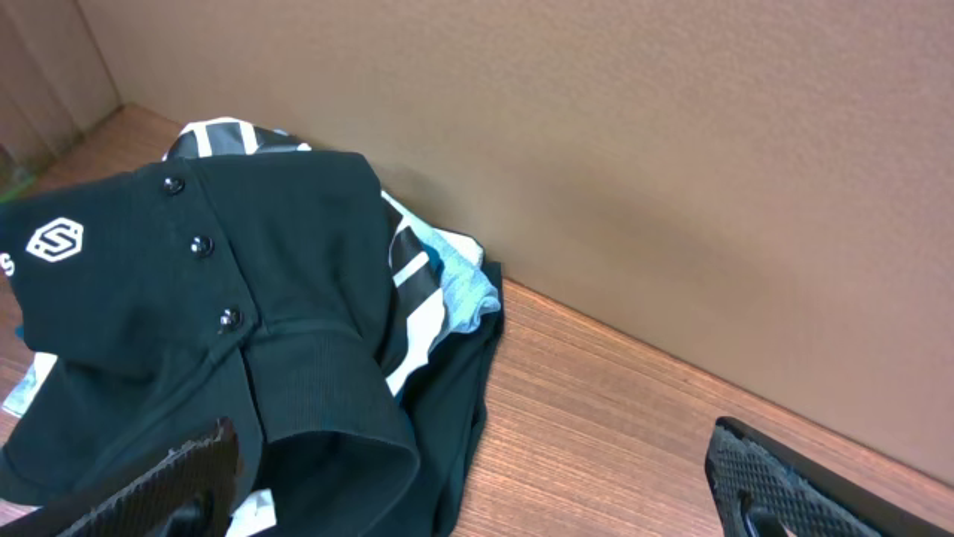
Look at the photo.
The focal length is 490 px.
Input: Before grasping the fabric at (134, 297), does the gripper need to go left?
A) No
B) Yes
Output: B) Yes
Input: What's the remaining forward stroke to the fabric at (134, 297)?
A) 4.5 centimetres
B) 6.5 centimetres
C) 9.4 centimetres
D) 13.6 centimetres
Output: D) 13.6 centimetres
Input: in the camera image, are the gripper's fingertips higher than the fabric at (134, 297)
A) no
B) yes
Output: A) no
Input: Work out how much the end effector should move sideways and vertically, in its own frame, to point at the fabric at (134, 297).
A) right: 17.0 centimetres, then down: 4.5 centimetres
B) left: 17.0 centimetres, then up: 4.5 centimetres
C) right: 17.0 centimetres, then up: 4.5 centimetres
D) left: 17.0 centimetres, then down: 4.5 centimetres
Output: D) left: 17.0 centimetres, then down: 4.5 centimetres
